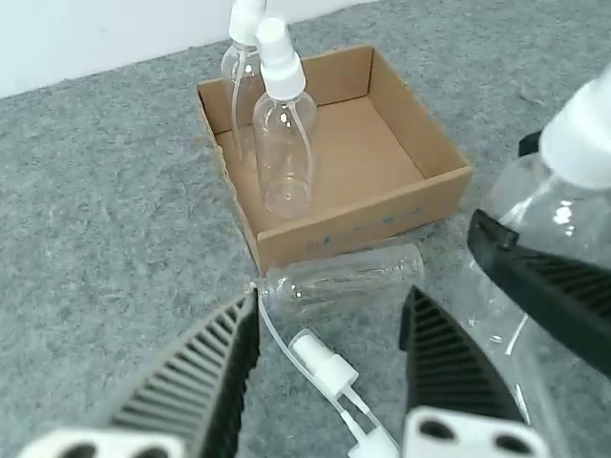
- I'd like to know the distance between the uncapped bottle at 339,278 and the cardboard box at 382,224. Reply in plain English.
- Estimated: 4.9 centimetres.
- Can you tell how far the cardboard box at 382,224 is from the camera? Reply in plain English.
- 30.4 centimetres or so.
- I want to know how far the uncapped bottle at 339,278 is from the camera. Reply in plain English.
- Somewhere near 30.1 centimetres.
